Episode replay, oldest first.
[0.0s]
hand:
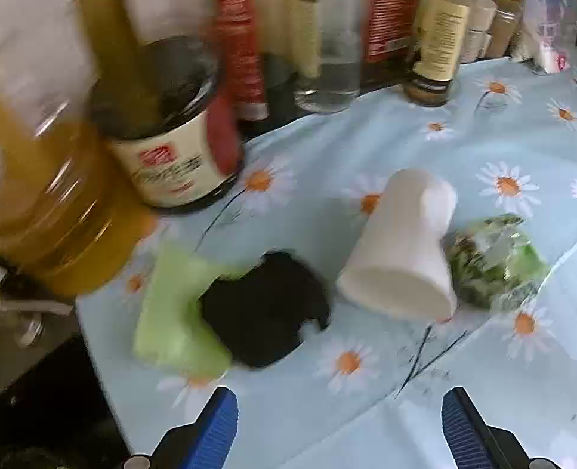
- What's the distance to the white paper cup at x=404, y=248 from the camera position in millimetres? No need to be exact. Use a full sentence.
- The depth of the white paper cup at x=404, y=248 is 201 millimeters.
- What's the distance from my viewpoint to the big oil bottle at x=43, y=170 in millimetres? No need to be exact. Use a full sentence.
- The picture puts the big oil bottle at x=43, y=170 at a depth of 184 millimeters.
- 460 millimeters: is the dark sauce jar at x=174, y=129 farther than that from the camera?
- Nope.
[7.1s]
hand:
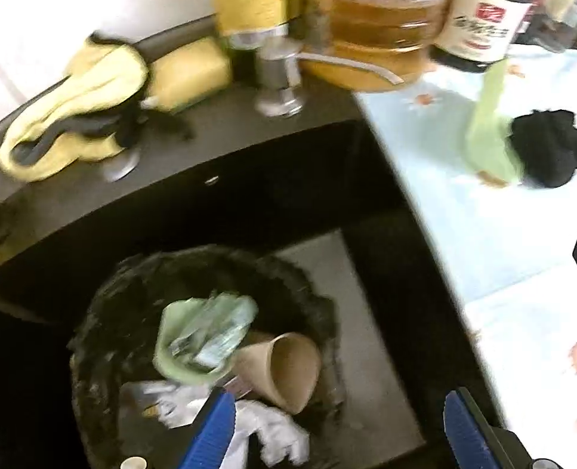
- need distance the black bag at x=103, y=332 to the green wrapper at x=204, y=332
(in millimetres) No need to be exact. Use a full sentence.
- The estimated distance from the green wrapper at x=204, y=332 to the black bag at x=103, y=332 is 102 millimeters.
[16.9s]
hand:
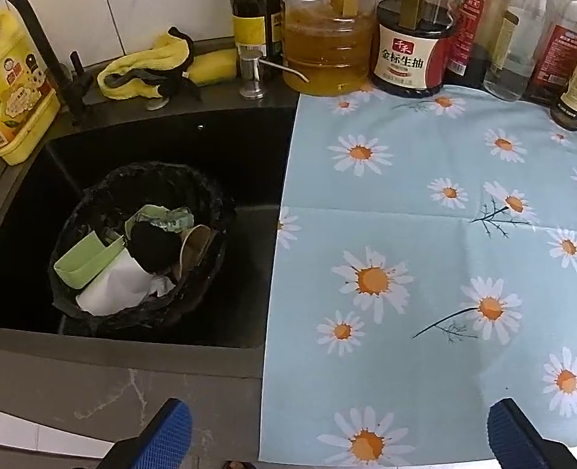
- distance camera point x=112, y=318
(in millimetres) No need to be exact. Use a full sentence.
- In this image, the depth of point x=112, y=318 is roughly 352 millimeters.
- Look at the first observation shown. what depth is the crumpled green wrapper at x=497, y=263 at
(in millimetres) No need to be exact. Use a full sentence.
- The crumpled green wrapper at x=497, y=263 sits 236 millimeters from the camera.
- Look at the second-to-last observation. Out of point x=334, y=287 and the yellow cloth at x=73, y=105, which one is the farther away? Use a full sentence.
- Seen from the camera, of point x=334, y=287 and the yellow cloth at x=73, y=105 the further one is point x=334, y=287.
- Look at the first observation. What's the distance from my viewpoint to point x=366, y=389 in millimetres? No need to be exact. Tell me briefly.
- The distance between the lens and point x=366, y=389 is 223 millimeters.
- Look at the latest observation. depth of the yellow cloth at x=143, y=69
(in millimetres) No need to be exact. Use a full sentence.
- The yellow cloth at x=143, y=69 is at a depth of 475 millimeters.
